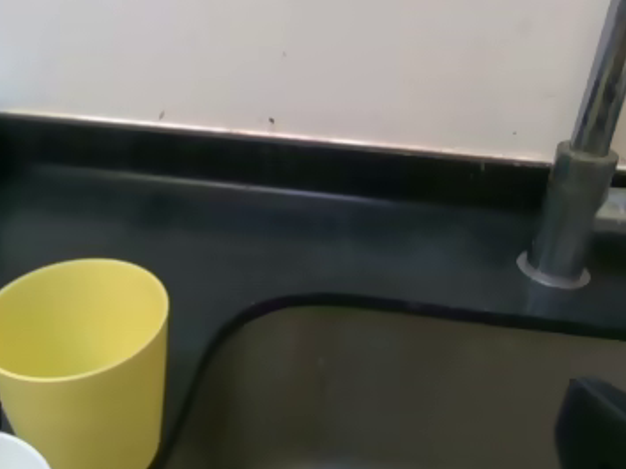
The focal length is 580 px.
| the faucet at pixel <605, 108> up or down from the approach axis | down |
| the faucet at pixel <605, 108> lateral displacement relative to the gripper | 20 cm right |
